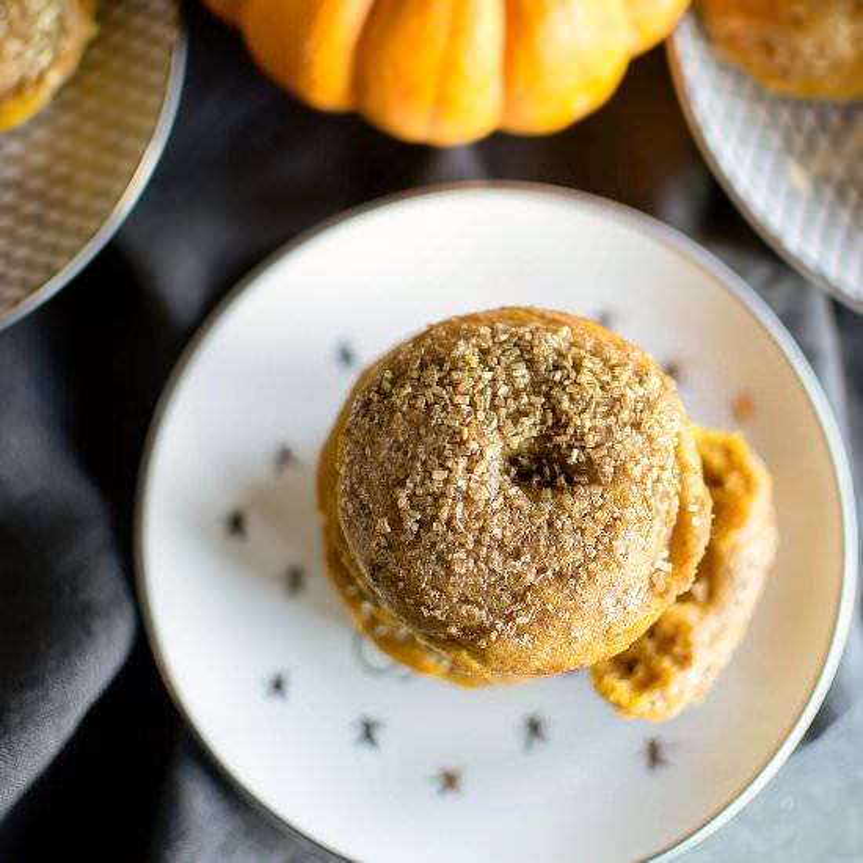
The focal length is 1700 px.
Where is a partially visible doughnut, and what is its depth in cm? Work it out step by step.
Location: (710, 598)
Endpoints: (647, 717), (760, 460)
Size in the image = √((760 − 647)² + (717 − 460)²) = 281 px
True size ≈ 6.2 cm
Distance from the camera = focal length × true size ÷ size in the image = 1700 × 6.2 ÷ 281 = 37.5 cm
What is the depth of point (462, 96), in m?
0.38
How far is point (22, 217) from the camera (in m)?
0.39
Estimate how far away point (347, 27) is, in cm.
37.8
